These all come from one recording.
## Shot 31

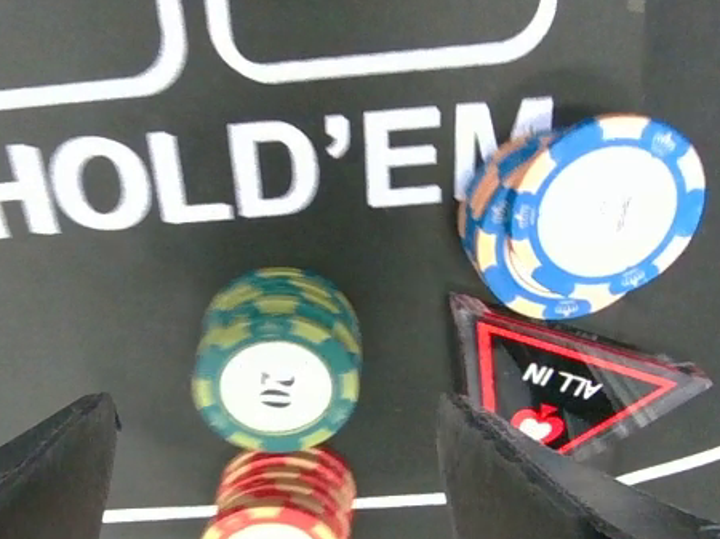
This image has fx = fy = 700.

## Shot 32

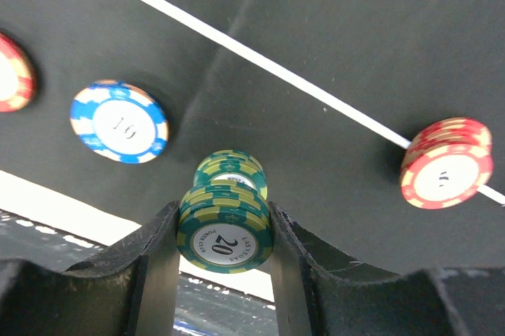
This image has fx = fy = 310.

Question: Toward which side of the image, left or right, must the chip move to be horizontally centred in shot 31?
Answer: left

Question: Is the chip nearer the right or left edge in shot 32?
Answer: left

